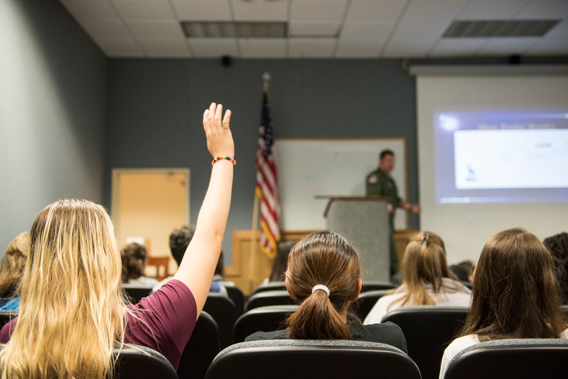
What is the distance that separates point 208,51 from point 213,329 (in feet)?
16.8

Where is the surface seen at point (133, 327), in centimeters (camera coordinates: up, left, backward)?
(-29, 32, -101)

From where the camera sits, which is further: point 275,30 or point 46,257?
point 275,30

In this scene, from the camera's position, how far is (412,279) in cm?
210

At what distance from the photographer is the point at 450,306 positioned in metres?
1.62

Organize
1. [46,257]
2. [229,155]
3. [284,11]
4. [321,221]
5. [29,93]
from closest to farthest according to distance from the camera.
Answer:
[46,257], [229,155], [29,93], [284,11], [321,221]

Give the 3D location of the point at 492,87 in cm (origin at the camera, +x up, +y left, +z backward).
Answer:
(135, -276, -633)

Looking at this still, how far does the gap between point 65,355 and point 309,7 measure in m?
4.65

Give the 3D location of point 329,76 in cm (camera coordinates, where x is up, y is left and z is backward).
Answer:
(151, -61, -641)

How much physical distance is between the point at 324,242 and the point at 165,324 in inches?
16.9

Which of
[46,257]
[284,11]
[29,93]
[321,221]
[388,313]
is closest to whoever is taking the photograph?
[46,257]

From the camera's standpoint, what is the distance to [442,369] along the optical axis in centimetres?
126

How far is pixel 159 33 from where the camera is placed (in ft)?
18.4

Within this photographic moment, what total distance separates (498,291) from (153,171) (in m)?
5.45

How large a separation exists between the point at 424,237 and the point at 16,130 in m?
3.49

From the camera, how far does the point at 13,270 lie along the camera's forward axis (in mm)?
1991

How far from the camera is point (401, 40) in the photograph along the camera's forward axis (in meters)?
5.82

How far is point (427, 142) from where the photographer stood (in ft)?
20.5

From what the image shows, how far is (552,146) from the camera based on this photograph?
6051 millimetres

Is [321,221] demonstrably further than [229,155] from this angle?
Yes

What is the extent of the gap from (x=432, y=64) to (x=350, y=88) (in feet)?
3.70

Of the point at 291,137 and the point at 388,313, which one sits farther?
the point at 291,137

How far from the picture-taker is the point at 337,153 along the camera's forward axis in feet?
20.7
